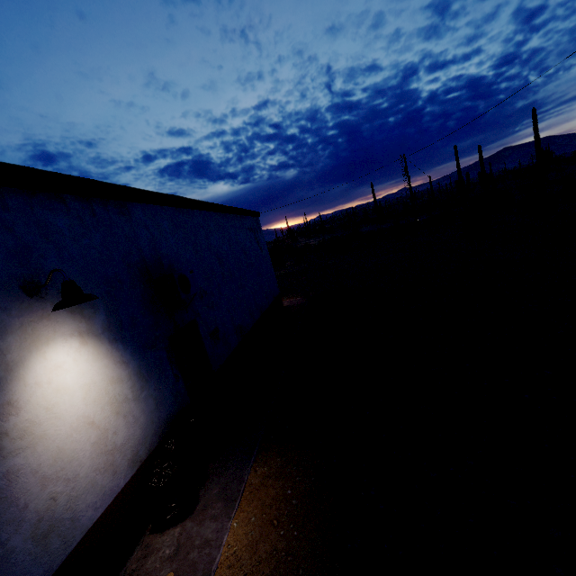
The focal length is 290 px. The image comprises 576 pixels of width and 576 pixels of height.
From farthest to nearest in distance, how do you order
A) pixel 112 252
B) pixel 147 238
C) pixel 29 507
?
pixel 147 238 → pixel 112 252 → pixel 29 507

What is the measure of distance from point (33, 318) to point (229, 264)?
20.4ft

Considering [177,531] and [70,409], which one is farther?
[177,531]

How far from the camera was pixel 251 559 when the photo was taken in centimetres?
332

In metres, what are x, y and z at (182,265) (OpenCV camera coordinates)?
(-2.41, -0.50, 6.57)

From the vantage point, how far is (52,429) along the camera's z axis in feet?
10.5

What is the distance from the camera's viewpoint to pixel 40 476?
9.84ft

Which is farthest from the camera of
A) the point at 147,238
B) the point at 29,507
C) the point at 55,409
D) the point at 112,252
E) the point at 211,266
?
the point at 211,266

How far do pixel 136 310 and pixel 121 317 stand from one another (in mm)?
369

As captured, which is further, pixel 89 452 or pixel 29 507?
pixel 89 452

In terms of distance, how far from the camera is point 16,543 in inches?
106

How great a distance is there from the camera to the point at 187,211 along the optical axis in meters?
7.43

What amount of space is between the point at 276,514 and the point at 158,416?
2.40m

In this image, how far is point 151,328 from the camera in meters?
5.12

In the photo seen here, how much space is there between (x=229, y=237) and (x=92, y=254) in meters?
5.91

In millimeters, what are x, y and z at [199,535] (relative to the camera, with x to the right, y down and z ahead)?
(-1161, 3235, 3771)

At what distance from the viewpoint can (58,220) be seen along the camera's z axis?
3852 mm

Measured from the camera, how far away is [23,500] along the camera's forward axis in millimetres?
2816

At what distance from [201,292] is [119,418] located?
354cm

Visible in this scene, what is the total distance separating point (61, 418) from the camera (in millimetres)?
3326

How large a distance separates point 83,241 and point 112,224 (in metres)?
0.75

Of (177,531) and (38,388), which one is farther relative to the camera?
(177,531)

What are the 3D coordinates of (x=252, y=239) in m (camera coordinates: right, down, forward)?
(-1.55, -2.10, 12.55)
